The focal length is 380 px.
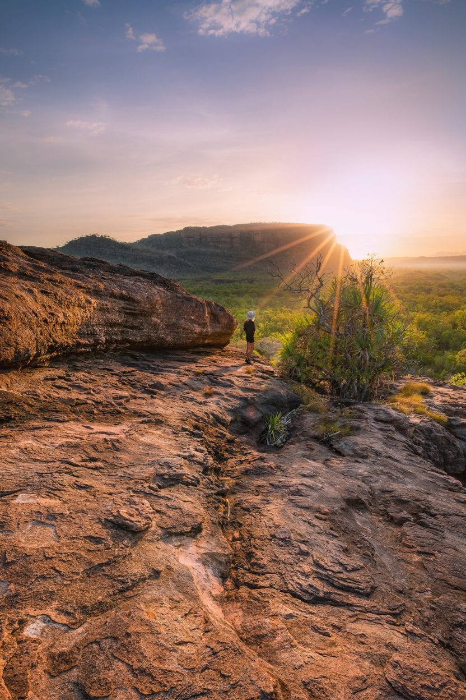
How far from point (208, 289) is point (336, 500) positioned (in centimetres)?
4851

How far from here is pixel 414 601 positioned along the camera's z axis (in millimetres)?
3369

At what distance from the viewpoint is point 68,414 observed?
5.11m

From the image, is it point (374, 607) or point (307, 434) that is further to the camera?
point (307, 434)

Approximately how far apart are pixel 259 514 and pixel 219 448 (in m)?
1.75

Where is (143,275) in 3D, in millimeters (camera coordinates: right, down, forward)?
(-2204, -1844, 9312)

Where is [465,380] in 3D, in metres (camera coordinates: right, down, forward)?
(9.76, 1.28, 15.87)

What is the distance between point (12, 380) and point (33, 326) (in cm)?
81

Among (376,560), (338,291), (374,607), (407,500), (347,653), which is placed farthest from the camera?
(338,291)

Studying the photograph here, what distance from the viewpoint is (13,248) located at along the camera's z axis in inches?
276

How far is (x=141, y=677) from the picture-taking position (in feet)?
7.31

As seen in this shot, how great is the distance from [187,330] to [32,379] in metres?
4.54

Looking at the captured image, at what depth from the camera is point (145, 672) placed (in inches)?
89.1

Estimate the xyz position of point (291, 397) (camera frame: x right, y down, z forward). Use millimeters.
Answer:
(1404, 1149, 9055)

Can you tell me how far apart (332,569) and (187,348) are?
700 centimetres

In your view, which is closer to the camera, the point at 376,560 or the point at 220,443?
the point at 376,560

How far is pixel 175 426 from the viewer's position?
18.9 ft

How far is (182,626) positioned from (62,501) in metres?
1.55

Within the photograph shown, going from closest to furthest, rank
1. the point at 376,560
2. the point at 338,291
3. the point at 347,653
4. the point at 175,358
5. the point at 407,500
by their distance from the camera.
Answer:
the point at 347,653, the point at 376,560, the point at 407,500, the point at 175,358, the point at 338,291

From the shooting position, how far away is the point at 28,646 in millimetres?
2307

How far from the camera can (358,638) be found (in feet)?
9.44

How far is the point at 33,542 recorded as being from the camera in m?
2.95

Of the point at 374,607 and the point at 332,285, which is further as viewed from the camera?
the point at 332,285
